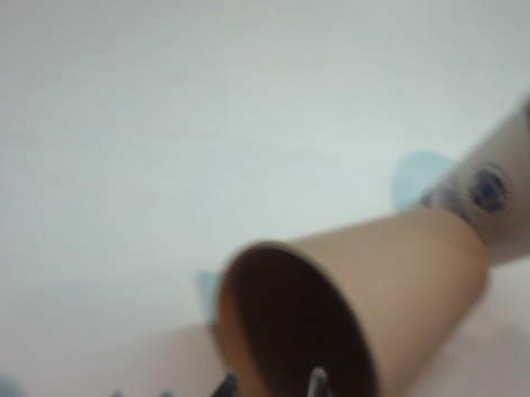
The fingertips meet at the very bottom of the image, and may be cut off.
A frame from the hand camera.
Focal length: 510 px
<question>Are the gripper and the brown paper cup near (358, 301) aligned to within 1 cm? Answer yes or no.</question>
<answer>No</answer>
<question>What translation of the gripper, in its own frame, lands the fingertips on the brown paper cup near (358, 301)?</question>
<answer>Right by 1.9 cm, down by 2.3 cm, forward by 5.2 cm</answer>
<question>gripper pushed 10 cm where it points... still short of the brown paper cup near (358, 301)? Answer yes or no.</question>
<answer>No</answer>
